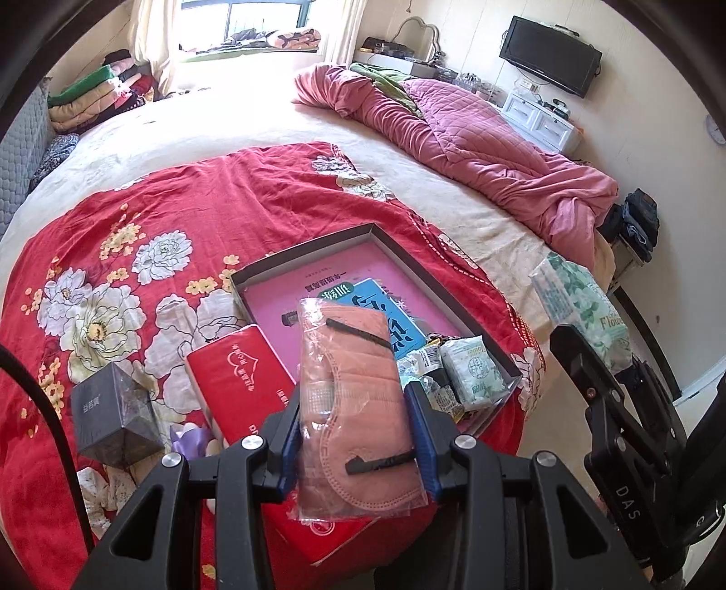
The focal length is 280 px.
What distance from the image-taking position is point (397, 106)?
0.703 metres

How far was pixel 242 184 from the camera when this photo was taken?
1.478 ft

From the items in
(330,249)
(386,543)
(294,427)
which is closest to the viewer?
(294,427)

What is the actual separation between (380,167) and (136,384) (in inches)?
25.35

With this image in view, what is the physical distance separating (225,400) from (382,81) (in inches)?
43.54

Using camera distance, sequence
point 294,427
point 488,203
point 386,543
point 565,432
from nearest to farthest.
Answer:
point 294,427 → point 386,543 → point 488,203 → point 565,432

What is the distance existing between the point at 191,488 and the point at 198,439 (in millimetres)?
170

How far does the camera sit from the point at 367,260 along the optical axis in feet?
1.272

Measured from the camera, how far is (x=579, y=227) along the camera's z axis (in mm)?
514

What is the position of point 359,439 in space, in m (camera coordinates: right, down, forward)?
(0.000, 0.040, 0.086)

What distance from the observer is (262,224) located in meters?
0.394

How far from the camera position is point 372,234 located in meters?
0.406

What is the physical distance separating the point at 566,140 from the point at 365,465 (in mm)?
2090

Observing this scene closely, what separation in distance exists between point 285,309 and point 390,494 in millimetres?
264

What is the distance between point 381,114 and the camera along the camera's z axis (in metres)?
0.698

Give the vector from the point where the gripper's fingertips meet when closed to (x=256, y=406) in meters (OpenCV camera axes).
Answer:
(-0.071, 0.027, 0.046)

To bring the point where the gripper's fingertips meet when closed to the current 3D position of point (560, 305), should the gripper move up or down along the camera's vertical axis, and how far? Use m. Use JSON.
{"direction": "up", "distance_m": 0.041}

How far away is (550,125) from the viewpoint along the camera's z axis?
1.187m

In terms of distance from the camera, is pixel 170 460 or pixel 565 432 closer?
pixel 170 460

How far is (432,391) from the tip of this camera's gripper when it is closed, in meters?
0.140

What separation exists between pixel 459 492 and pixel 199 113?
122.5 cm

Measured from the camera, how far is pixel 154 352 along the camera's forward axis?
25.1 cm

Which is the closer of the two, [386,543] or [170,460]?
[170,460]

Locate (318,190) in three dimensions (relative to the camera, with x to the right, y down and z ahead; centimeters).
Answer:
(-7.2, -21.9, 44.1)

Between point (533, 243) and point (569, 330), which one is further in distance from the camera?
point (533, 243)

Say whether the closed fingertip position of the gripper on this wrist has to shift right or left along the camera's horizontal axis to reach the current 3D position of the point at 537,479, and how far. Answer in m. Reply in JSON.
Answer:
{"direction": "right", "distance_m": 0.049}

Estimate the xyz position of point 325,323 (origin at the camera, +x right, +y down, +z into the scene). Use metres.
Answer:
(-0.015, 0.003, 0.117)
